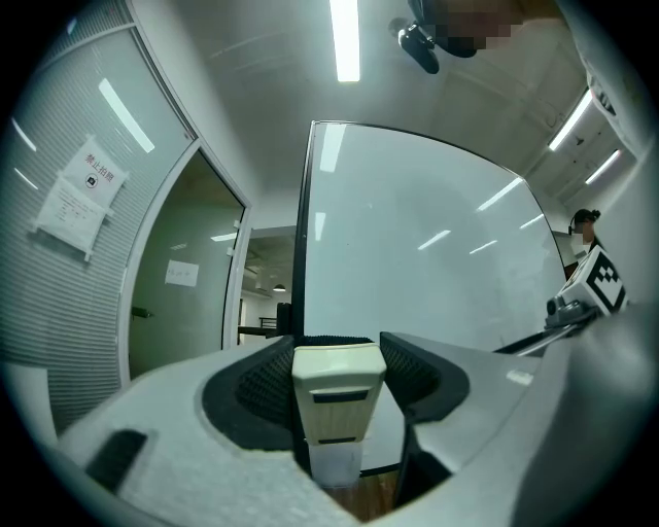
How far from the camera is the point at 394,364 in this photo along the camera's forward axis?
0.237ft

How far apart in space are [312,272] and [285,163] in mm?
2110

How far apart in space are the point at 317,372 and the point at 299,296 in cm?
17.2

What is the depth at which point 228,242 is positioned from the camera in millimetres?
1392

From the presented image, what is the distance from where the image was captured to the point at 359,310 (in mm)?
232

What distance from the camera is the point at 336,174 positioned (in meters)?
0.322

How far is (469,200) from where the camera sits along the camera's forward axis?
0.325 m

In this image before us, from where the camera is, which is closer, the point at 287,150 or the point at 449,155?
the point at 449,155

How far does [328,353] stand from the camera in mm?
76

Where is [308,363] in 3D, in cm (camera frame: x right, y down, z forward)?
(-1.2, 5.1, 7.0)

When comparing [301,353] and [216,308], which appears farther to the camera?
[216,308]

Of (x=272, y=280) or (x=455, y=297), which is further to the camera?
(x=272, y=280)

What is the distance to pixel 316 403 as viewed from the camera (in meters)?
0.065

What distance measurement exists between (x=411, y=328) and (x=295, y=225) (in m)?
1.660

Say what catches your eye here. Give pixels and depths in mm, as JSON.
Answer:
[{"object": "eraser", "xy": [337, 396], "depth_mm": 64}]

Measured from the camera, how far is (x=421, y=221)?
290 millimetres

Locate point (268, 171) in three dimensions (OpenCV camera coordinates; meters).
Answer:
(-0.857, -1.234, 1.838)

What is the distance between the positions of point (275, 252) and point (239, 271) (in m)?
1.660
